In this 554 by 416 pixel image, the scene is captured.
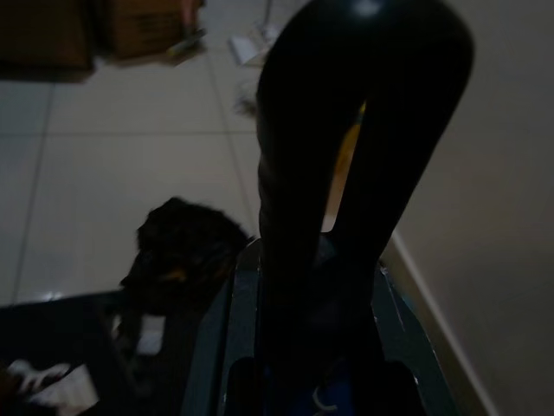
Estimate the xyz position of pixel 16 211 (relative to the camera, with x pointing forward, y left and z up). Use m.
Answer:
(0.810, 0.617, -0.012)

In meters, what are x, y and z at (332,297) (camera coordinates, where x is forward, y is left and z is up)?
(0.070, -0.011, -0.018)

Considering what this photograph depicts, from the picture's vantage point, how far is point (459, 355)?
0.712 metres

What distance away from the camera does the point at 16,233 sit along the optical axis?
2.565ft

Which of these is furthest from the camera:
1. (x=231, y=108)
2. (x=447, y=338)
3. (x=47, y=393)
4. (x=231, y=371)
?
(x=231, y=108)

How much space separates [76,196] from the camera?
33.90 inches

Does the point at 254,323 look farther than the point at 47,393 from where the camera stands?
No

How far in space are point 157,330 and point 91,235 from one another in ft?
0.957

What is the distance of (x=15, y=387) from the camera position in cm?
58.6

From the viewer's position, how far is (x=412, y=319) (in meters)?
0.069

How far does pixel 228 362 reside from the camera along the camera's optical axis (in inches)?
2.44

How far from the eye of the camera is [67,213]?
0.832m

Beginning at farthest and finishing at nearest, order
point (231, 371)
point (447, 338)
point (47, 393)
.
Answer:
point (447, 338) > point (47, 393) > point (231, 371)

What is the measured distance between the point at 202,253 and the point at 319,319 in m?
0.714

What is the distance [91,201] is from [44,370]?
0.397 meters

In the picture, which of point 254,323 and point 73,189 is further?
point 73,189

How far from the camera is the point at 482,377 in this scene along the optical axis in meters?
0.676

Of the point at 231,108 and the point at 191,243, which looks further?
the point at 231,108

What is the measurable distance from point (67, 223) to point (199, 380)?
0.898 metres

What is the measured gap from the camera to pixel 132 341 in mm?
674

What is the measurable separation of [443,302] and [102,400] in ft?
2.315

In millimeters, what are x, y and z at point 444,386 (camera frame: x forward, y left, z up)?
(61, -30, -32)

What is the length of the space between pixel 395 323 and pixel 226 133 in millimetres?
1094
